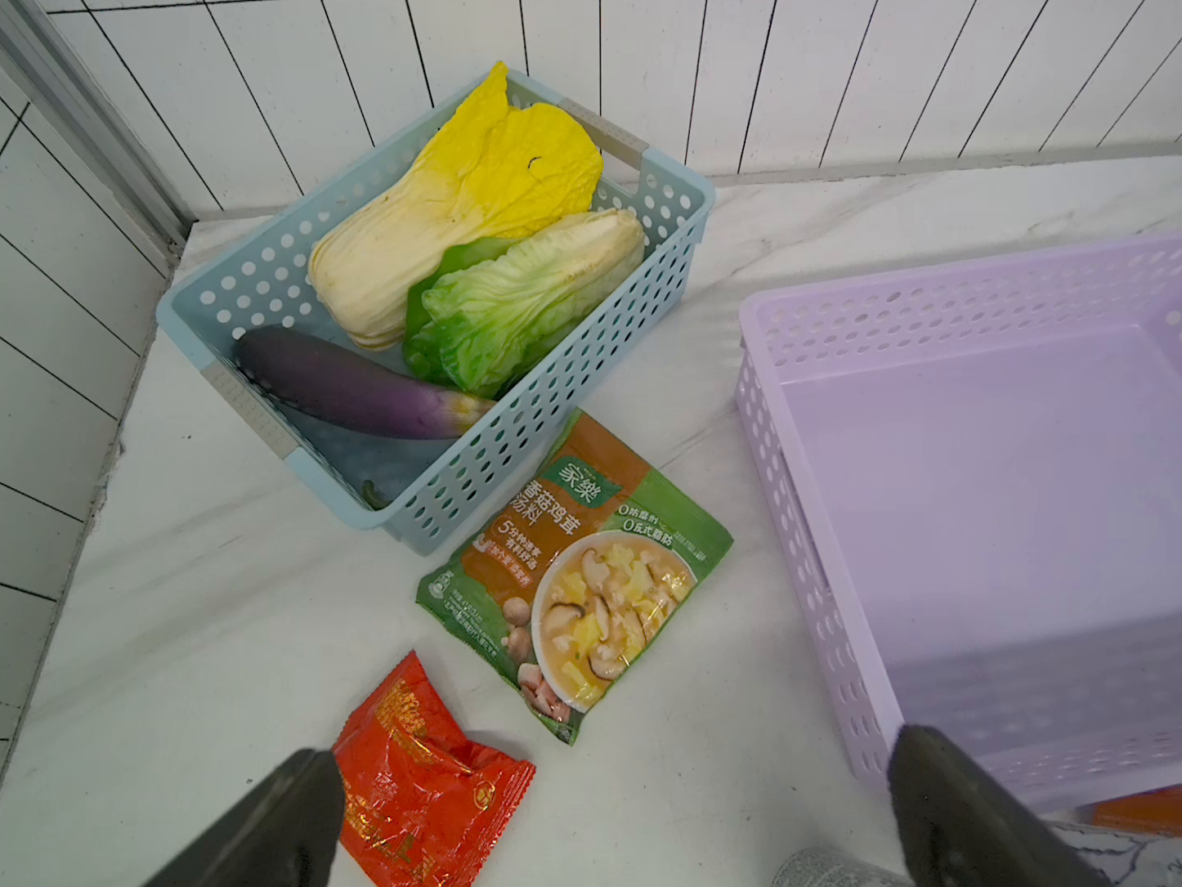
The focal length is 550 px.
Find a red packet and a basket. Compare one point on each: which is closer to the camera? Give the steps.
Red packet: pixel (434, 791), depth ≈ 27.1 cm
Basket: pixel (1044, 441), depth ≈ 36.3 cm
Compare the depths: 27.1 < 36.3
Answer: red packet
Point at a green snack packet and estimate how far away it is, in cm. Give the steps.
Pixel: (565, 587)
Edge pixels: (493, 666), (657, 471)
Apparent span = √((657 - 493)² + (666 - 471)²) = 255 px
True span ≈ 14.3 cm
Depth = focal length · true span / apparent span = 550 · 14.3 / 255 = 30.8 cm
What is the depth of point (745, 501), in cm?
35.1
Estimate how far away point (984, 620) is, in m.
0.317
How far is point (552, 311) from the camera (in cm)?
32.9
